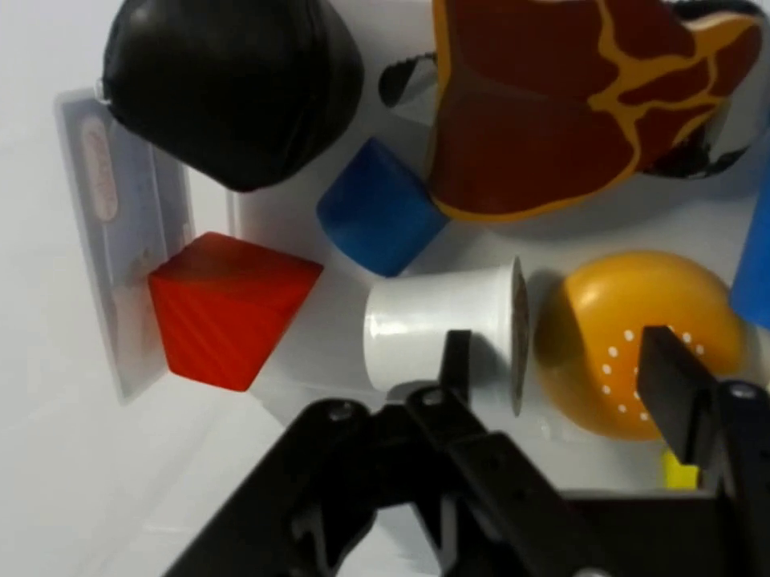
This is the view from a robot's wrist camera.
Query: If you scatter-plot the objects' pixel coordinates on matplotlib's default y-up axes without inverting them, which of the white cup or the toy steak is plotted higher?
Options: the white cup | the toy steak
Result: the white cup
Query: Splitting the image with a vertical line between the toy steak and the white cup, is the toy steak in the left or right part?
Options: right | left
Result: right
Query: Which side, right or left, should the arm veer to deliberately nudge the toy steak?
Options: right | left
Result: right
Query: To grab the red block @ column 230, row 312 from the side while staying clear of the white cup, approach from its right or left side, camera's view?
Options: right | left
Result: left
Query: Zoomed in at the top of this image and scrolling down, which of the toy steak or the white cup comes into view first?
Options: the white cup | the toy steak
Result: the toy steak
